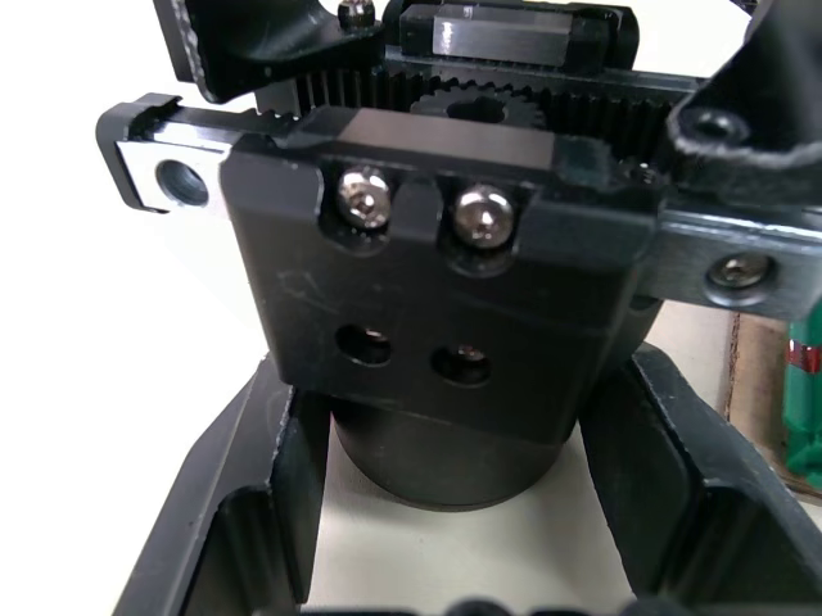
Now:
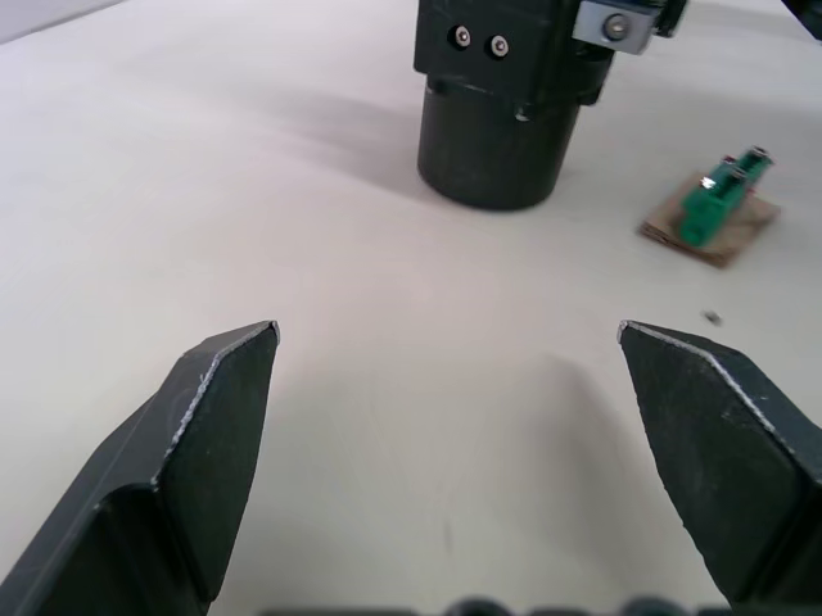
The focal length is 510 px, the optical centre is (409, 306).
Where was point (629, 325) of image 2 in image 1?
out of view
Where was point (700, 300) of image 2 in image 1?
out of view
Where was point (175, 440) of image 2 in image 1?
on the gripper
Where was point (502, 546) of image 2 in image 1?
out of view
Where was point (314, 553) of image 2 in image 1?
out of view
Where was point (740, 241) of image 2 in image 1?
out of view
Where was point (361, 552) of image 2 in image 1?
out of view
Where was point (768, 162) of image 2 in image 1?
out of view
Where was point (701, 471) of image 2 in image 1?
on the gripper
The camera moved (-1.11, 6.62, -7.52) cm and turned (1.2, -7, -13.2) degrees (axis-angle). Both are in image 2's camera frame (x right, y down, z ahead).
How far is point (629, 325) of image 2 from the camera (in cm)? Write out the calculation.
In image 1: out of view, so can't triangulate
Estimated depth ≈ 9.5 cm
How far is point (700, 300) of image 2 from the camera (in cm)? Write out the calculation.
In image 1: out of view, so can't triangulate
Estimated depth ≈ 13.9 cm
